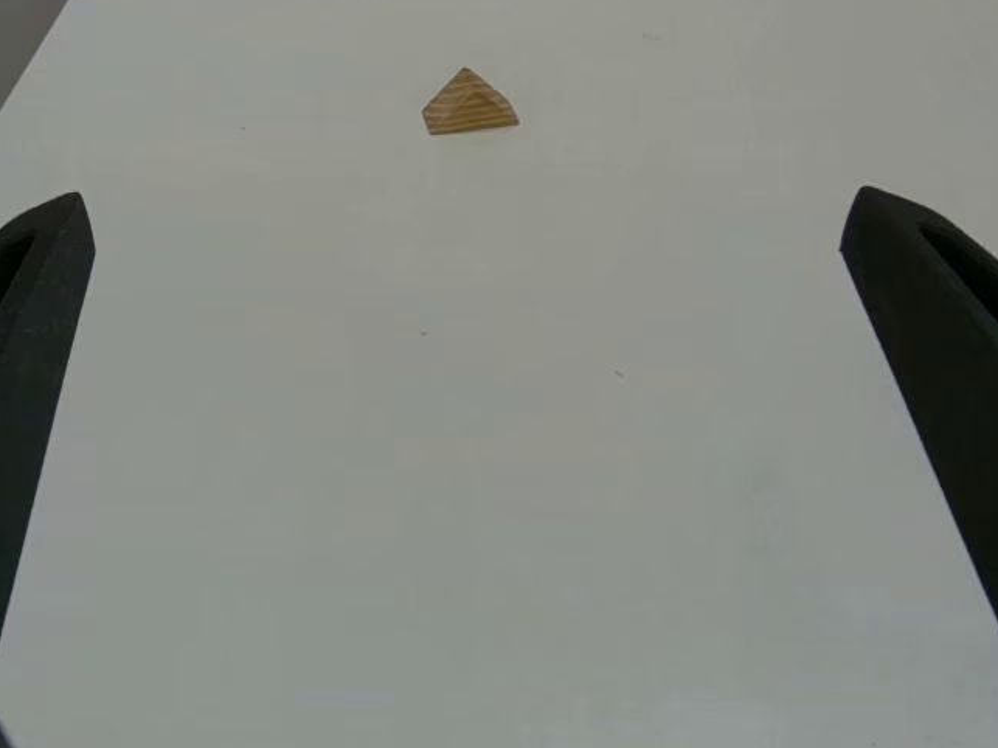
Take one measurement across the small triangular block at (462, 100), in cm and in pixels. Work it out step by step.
True size ~ 4.0 cm
Edges: (426, 105), (501, 95)
Size in the image = sqrt((501 - 426)**2 + (105 - 95)**2) = 76 px
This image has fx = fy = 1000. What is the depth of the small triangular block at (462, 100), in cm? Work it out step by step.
Depth = focal length * true size / size in the image = 1000 * 4.0 / 76 = 52.6 cm
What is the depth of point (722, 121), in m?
0.526
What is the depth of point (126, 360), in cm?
40.4
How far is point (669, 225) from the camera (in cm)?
46.1
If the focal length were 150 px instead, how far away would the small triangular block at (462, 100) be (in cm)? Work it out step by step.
Depth = focal length * true size / size in the image = 150 * 4.0 / 76 = 7.9 cm
